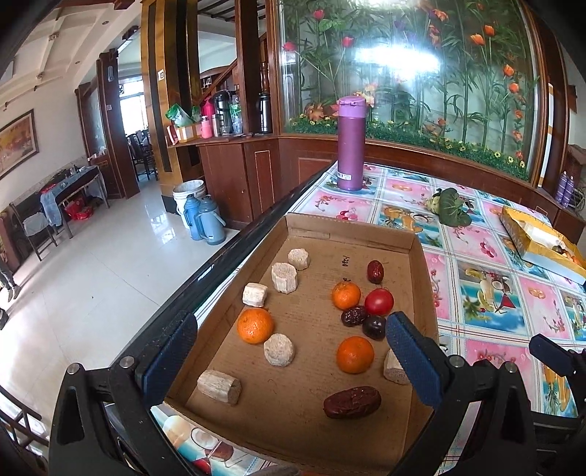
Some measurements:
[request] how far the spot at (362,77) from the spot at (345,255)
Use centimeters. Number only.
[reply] 127.4
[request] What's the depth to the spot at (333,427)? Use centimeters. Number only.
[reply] 13.5
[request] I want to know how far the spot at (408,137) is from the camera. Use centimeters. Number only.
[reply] 110.8
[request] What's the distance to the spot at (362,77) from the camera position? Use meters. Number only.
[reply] 1.006
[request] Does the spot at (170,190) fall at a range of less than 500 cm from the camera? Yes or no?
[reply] yes
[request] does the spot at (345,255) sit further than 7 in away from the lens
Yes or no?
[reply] yes
